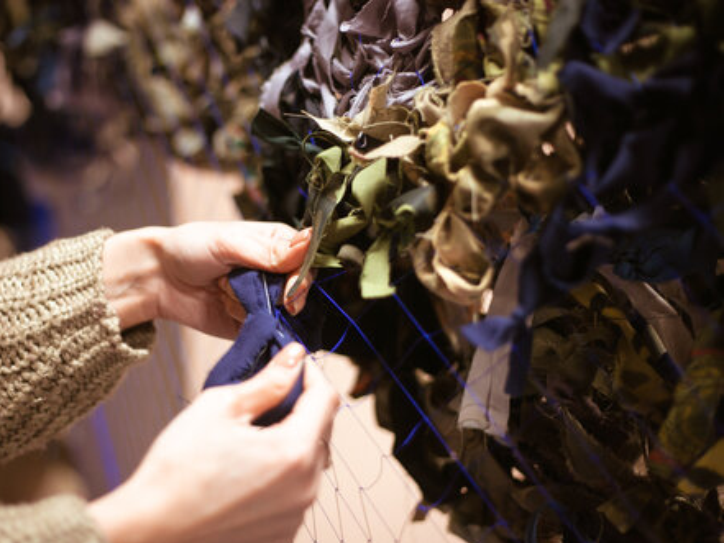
Judging by depth only, is the knotted fabric strip at (263, 335) nearer to the viewer than the spot at pixel (217, 304)? Answer yes or no.
Answer:
yes
Estimate the camera's range to the spot at pixel (337, 246). Report lengths in meters.
Answer:
The depth is 0.537 m.
What depth does the camera see the spot at pixel (187, 425) at? Report lengths in meters.
Answer:
I'd say 0.465 m.
From this vantage point, how far off is the spot at pixel (626, 95)? Report lengths in meters.
Answer:
0.412 m.
How far is the knotted fabric strip at (263, 335) located from the spot at pixel (187, 425)? Report lengths in meters.
Answer:
That's roughly 0.081 m.
